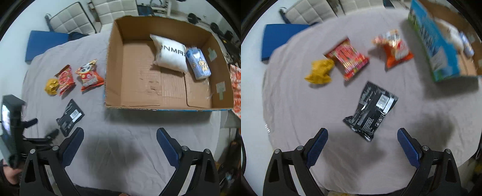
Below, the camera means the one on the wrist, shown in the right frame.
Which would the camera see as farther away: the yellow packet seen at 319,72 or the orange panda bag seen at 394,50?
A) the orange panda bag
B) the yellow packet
B) the yellow packet
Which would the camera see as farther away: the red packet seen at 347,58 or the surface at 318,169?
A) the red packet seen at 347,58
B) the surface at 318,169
B) the surface at 318,169
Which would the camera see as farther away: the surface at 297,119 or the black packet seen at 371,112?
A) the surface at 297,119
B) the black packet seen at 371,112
A) the surface at 297,119
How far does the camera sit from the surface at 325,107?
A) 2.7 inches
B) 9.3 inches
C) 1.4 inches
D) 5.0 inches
B) 9.3 inches
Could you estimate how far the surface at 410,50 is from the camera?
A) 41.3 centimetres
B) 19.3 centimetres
B) 19.3 centimetres
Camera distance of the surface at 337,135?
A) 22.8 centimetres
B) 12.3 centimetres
A) 22.8 centimetres
